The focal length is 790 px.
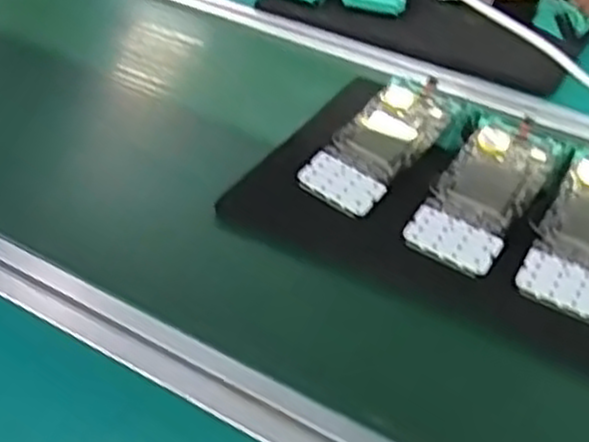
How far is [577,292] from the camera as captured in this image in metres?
0.55

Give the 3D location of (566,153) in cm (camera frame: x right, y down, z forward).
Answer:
(21.4, -5.3, 62.1)

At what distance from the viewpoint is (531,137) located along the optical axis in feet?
2.08

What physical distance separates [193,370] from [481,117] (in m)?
0.34

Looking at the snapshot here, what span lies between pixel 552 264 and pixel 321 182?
18.8cm

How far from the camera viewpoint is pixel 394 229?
1.962ft

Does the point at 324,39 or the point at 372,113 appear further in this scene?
the point at 324,39

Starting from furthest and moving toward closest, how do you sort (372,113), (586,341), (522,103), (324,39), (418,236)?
(324,39)
(522,103)
(372,113)
(418,236)
(586,341)

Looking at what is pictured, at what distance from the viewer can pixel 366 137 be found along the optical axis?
65.4 centimetres

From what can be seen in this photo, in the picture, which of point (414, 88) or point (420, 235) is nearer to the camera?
point (420, 235)

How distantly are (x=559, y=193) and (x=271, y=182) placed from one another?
22.3 cm

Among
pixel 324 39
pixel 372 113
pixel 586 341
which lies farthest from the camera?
pixel 324 39

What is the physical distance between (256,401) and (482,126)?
312mm

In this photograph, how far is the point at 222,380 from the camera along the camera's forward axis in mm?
468

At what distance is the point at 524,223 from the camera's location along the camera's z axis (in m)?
0.58

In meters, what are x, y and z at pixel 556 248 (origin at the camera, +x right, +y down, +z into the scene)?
(0.188, 0.020, 0.567)

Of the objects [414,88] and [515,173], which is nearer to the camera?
[515,173]

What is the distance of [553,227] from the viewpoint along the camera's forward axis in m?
0.58

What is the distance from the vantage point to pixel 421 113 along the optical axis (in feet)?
2.18

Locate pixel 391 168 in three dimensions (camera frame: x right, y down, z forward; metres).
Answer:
(0.078, -0.042, 0.634)

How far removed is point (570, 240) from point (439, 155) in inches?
4.86

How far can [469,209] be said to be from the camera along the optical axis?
59.7cm

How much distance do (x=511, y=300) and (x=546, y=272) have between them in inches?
1.30
